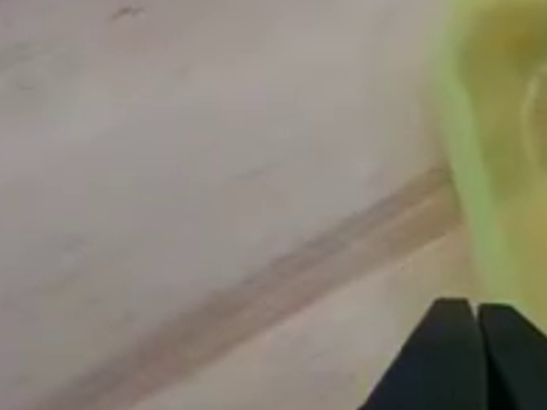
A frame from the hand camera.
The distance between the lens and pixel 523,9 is 6.8in.
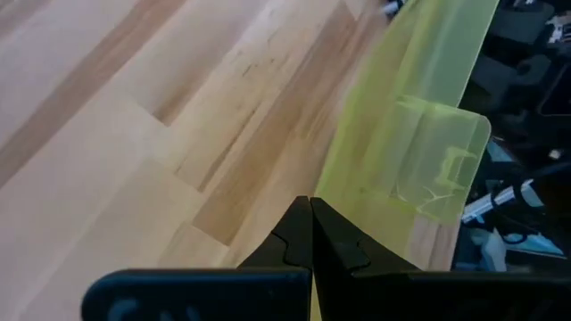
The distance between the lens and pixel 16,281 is 5.5in.
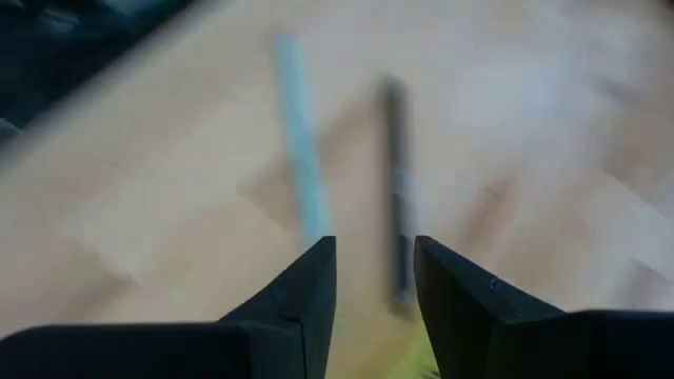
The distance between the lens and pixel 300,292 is 2.7in.
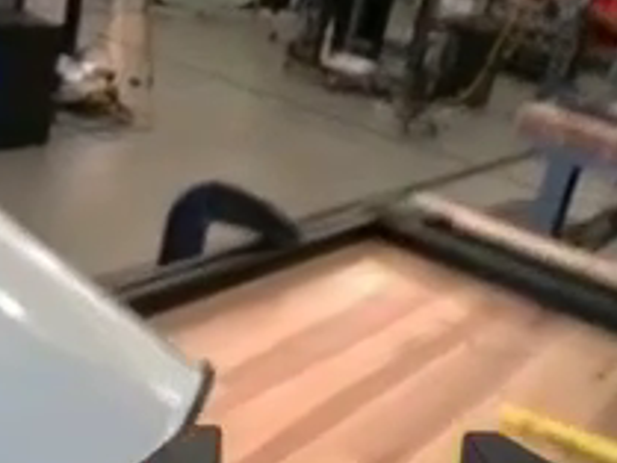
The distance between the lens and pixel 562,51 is 202.5in.
